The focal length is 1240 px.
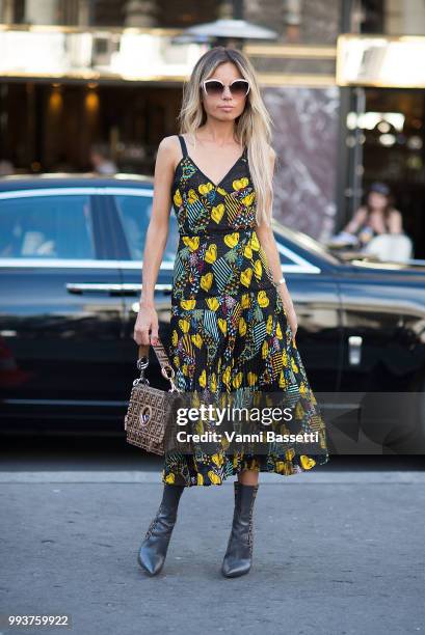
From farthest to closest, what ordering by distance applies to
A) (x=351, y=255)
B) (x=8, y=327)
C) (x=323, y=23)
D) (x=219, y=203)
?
(x=323, y=23) > (x=351, y=255) > (x=8, y=327) > (x=219, y=203)

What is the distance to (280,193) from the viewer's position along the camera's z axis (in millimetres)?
11992

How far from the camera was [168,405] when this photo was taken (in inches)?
172

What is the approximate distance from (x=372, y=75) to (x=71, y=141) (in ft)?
12.3

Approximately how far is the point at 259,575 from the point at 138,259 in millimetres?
2474

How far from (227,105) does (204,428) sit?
116cm

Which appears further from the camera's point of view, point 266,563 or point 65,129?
point 65,129

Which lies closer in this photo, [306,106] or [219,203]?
[219,203]

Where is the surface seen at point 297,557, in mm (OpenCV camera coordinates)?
(335, 945, 4863)

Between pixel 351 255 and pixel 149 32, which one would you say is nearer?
pixel 351 255

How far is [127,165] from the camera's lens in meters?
13.7

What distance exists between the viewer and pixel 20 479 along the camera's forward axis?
604cm

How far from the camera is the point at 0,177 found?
6977 mm

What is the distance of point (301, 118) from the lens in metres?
11.9

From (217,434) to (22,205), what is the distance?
8.95ft

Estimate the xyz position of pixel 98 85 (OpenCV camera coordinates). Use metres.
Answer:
(-1.13, -2.29, 12.20)

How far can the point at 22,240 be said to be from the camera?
671 cm

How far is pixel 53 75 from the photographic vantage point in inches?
472

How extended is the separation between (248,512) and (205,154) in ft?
4.32

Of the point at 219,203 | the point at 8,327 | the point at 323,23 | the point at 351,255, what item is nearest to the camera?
the point at 219,203

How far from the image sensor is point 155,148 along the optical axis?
13.6 m

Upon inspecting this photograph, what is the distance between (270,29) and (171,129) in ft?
5.26

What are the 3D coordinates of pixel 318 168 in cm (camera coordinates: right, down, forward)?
(103, -145, 1205)
